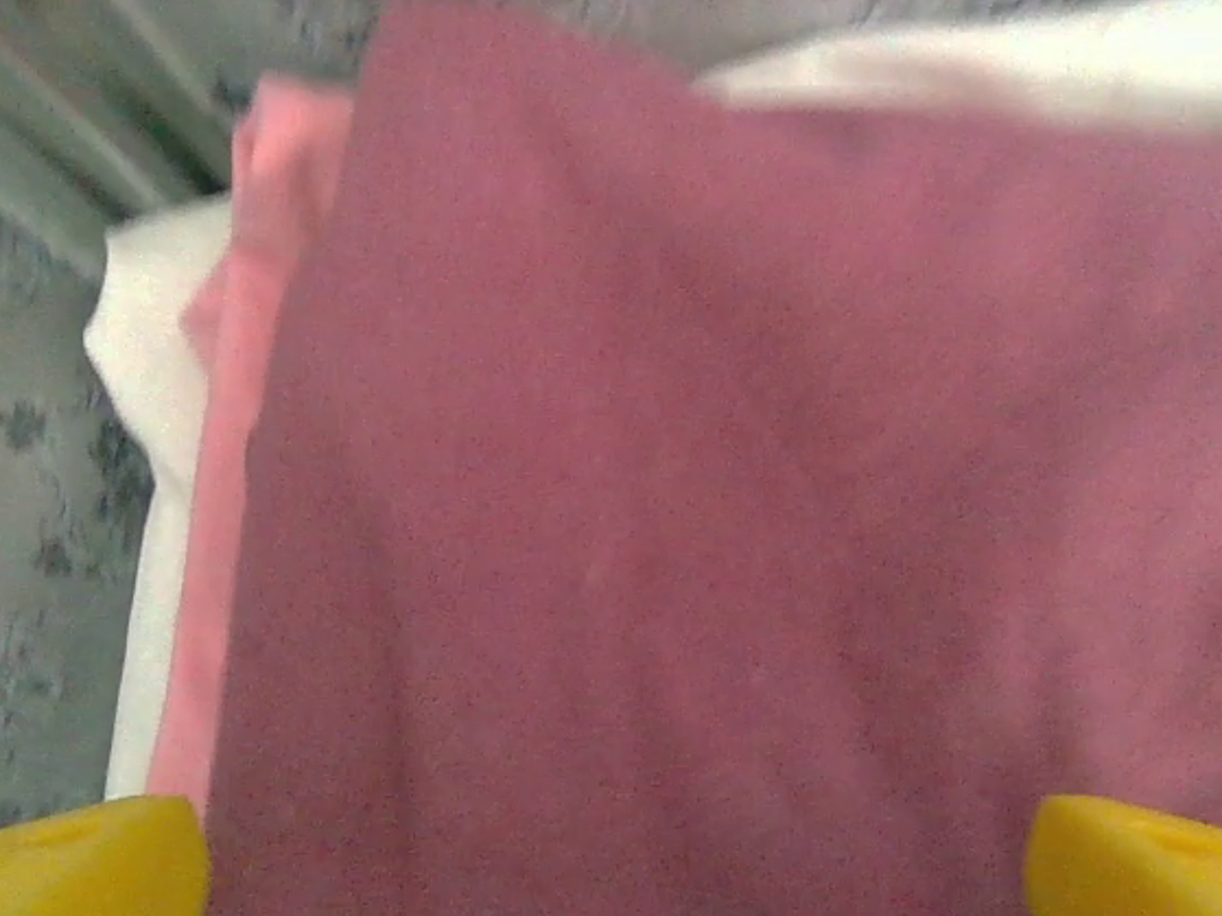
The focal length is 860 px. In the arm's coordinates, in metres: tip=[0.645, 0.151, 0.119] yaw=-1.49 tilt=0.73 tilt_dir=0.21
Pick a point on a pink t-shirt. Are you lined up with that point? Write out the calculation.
Pink t-shirt: at (221, 436)
Where the gripper would land if lowered straight down: (642, 824)
Offset right in the picture: about -0.071 m
Offset up in the picture: about 0.064 m
Picture right, in the arm's axes = (cos(yaw), sin(yaw)) = (cos(-1.49), sin(-1.49)) = (0.081, -0.997)
Picture up, in the arm's axes = (-sin(yaw), cos(yaw)) = (0.997, 0.081)
Move = offset right * picture right + offset up * picture up = -0.071 * (0.081, -0.997) + 0.064 * (0.997, 0.081) = (0.058, 0.076) m
Target = tip + move = (0.645, 0.151) + (0.058, 0.076) = (0.703, 0.227) m
Distance to move = sqrt(0.058^2 + 0.076^2) = 0.096 m
Lined up (within 0.02 m)? 0.096 >= 0.02, so no
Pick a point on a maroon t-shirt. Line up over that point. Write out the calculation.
Maroon t-shirt: at (766, 567)
Where the gripper would land if lowered straight down: (642, 824)
Offset right in the picture: about 0.020 m
Offset up in the picture: about 0.039 m
Picture right, in the arm's axes = (cos(yaw), sin(yaw)) = (cos(-1.49), sin(-1.49)) = (0.081, -0.997)
Picture up, in the arm's axes = (-sin(yaw), cos(yaw)) = (0.997, 0.081)
Move = offset right * picture right + offset up * picture up = 0.020 * (0.081, -0.997) + 0.039 * (0.997, 0.081) = (0.041, -0.017) m
Target = tip + move = (0.645, 0.151) + (0.041, -0.017) = (0.686, 0.134) m
Distance to move = sqrt(0.041^2 + (-0.017)^2) = 0.044 m
Lined up before the move (within 0.02 m)? 0.044 >= 0.02, so no
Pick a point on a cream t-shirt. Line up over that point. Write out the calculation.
Cream t-shirt: at (138, 359)
Where the gripper would land if lowered straight down: (642, 824)
Offset right in the picture: about -0.103 m
Offset up in the picture: about 0.090 m
Picture right, in the arm's axes = (cos(yaw), sin(yaw)) = (cos(-1.49), sin(-1.49)) = (0.081, -0.997)
Picture up, in the arm's axes = (-sin(yaw), cos(yaw)) = (0.997, 0.081)
Move = offset right * picture right + offset up * picture up = -0.103 * (0.081, -0.997) + 0.090 * (0.997, 0.081) = (0.081, 0.110) m
Target = tip + move = (0.645, 0.151) + (0.081, 0.110) = (0.726, 0.261) m
Distance to move = sqrt(0.081^2 + 0.110^2) = 0.137 m
Lined up before the move (within 0.02 m)? 0.137 >= 0.02, so no
